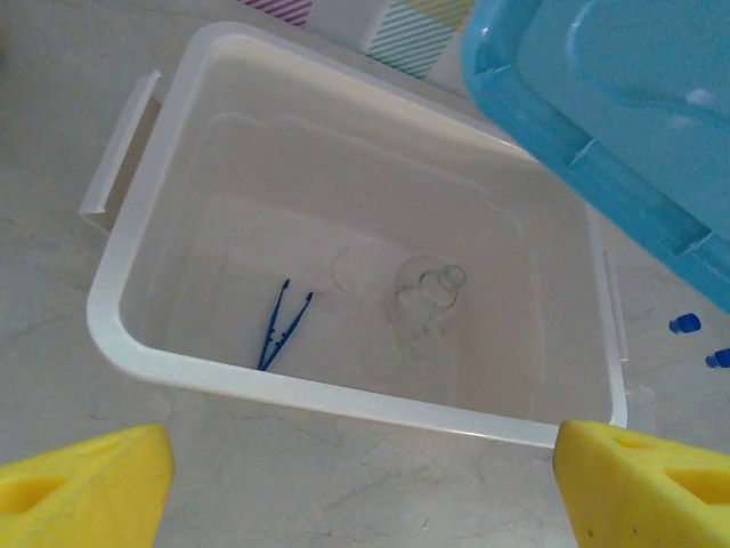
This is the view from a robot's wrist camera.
- How far are the pincers' tips from the white bin at x=343, y=400? Measure in cm. Format: JSON
- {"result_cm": 13.6}
